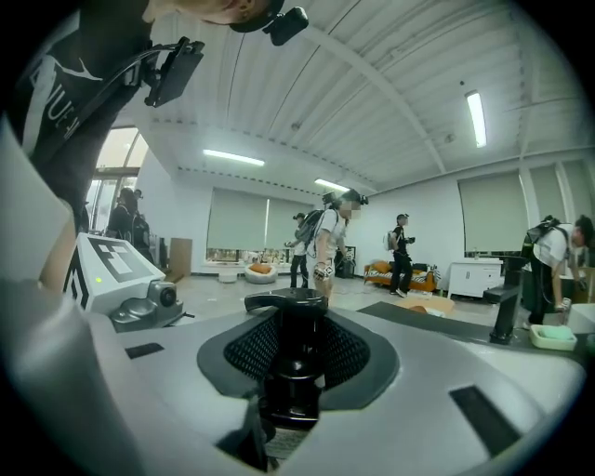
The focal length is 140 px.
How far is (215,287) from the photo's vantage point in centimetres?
265.7

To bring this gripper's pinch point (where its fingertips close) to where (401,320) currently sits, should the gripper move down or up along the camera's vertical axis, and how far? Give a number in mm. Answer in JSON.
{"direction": "down", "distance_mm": 184}

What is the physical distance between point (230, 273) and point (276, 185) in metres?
2.945

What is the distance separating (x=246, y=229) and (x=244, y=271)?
1.256 m

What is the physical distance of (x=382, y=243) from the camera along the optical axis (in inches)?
144.81

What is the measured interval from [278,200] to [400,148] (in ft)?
11.614

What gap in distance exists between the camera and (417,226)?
2876 mm

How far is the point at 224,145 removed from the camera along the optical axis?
2.225 meters

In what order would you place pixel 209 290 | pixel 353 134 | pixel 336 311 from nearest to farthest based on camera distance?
1. pixel 336 311
2. pixel 353 134
3. pixel 209 290

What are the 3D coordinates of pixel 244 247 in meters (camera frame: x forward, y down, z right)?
(4.002, 0.302, -1.578)

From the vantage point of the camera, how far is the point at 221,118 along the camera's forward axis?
5.449 ft

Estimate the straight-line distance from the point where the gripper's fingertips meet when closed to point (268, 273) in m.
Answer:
3.497

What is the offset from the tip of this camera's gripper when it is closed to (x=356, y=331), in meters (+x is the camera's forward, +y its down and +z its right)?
(-0.046, -0.006, 0.036)

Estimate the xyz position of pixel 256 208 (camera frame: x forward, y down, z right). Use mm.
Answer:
(4129, -880, -1283)

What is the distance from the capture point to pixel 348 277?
13.589 feet

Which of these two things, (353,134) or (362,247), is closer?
(353,134)

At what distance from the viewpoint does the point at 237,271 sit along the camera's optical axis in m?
3.559

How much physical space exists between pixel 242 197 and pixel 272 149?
2005 mm

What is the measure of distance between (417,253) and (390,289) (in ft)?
4.009

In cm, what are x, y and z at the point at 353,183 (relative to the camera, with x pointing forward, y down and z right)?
(352.7, -146.5, 150.3)

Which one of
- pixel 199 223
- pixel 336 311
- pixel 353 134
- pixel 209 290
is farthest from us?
pixel 199 223

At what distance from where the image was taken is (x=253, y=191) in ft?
13.228

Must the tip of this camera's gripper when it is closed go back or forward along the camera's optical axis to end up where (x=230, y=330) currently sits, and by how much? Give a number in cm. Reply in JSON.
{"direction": "back", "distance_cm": 4.6}

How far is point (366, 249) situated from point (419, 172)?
8.522ft

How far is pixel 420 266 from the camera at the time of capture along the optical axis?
2642mm

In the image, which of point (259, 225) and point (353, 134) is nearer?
point (353, 134)

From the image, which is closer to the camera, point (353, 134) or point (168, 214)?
point (353, 134)
